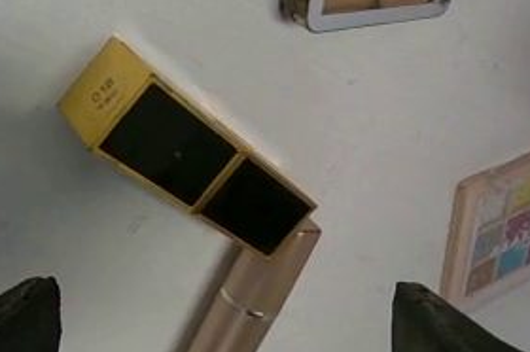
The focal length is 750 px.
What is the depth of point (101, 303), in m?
0.222
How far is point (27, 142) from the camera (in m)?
0.180
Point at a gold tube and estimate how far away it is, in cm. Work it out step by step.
Position in the image: (256, 286)
Edge pixels: (213, 302), (266, 331)
Span in pixels = √((266 − 213)² + (331 − 302)²) = 60 px
Actual span ≈ 2.0 cm
Depth = focal length × actual span ÷ span in pixels = 750 × 2.0 ÷ 60 = 25.0 cm
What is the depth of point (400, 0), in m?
0.211
